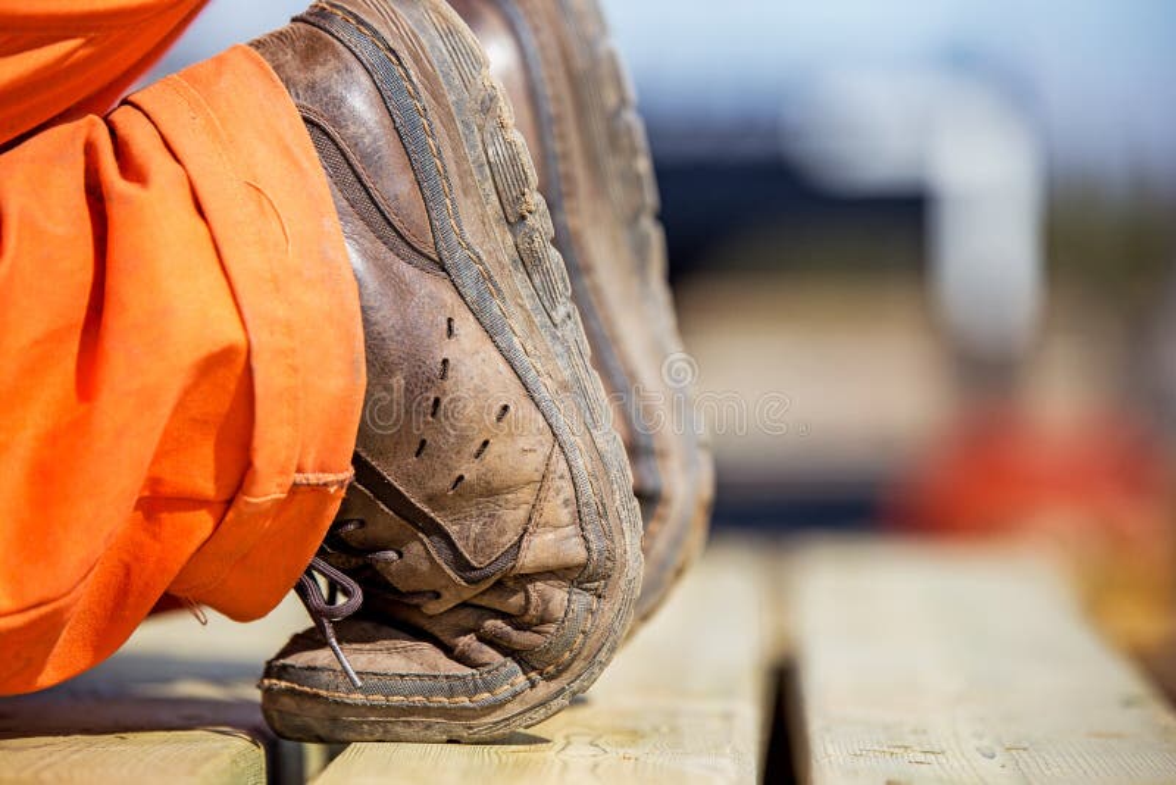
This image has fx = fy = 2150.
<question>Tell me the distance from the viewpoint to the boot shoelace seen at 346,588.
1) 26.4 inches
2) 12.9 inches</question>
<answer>1) 26.4 inches</answer>
